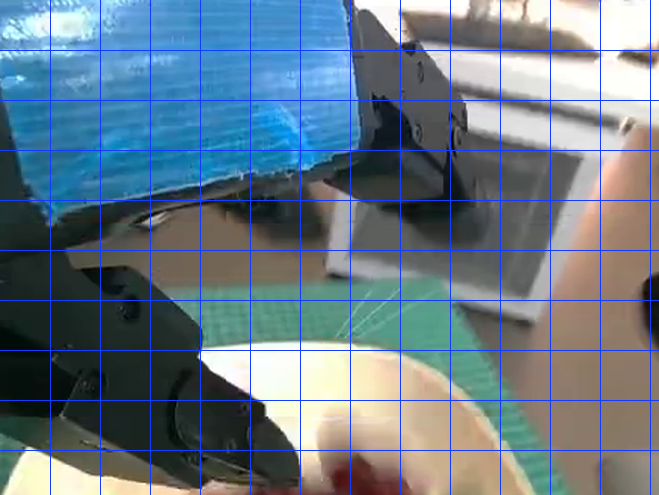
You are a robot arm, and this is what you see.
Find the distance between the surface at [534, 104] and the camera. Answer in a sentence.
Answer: The surface at [534, 104] sits about 115.0 cm away.
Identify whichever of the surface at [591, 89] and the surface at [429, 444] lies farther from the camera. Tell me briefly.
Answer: The surface at [591, 89], I'd say.
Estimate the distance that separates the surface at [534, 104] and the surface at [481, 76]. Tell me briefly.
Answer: Approximately 12.7 cm.
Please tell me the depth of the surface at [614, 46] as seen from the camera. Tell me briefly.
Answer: Maybe 130.9 cm.
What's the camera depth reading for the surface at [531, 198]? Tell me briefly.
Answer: Estimated at 147.4 cm.
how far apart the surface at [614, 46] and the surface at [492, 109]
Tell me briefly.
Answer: Straight line: 40.6 cm.
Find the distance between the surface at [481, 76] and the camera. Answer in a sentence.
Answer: The surface at [481, 76] sits about 111.7 cm away.
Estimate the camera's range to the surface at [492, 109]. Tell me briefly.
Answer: 115.0 cm.
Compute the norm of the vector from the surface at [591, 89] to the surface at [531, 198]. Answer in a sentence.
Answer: I'd say 44.0 cm.
